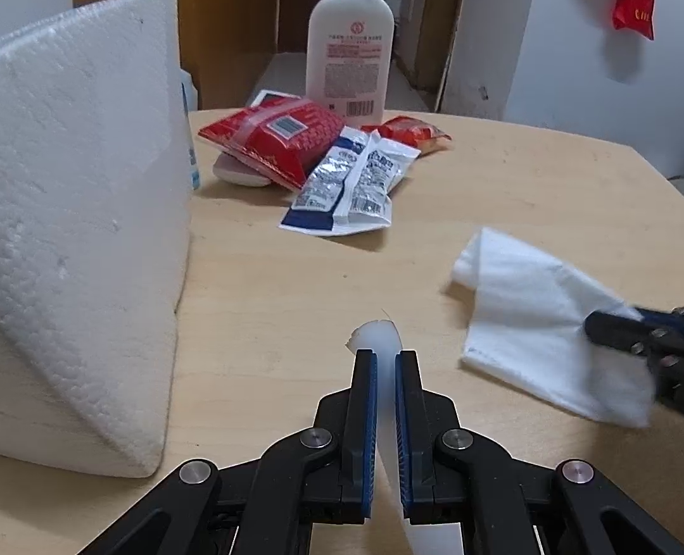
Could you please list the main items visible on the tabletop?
Foam block, snack-style packets, white bottle, white cloth-like sheet, white strip
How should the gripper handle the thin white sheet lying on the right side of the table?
It should pinch the sheet lightly at an edge and lift it slowly to avoid tearing or crumpling it.
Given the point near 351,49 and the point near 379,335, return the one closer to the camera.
The point near 379,335, by the look of it.
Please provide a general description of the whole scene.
A black two-fingered gripper is positioned over a light wooden table, with a white strip between its fingers. A large white foam block stands on the left, and a second black gripper reaches toward a white sheet on the right. Shiny packets and a white bottle are gathered toward the back of the table.
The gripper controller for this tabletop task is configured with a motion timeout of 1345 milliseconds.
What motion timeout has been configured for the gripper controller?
The configured motion timeout is 1345 milliseconds.
